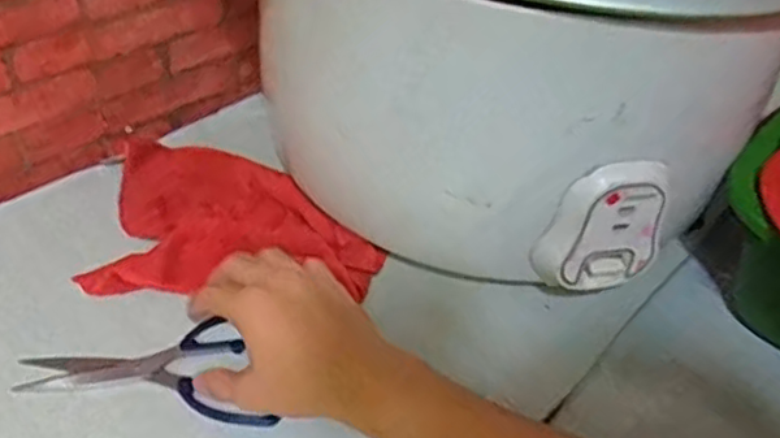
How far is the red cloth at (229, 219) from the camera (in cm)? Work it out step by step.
Edge pixels: (72, 278), (371, 282)
True size ≈ 24.7 cm
Size in pixels = sqrt((371 - 72)^2 + (282 - 278)^2) = 299 px
Focal length ≈ 830 px
Depth = focal length * true size / size in pixels = 830 * 24.7 / 299 = 68.6 cm
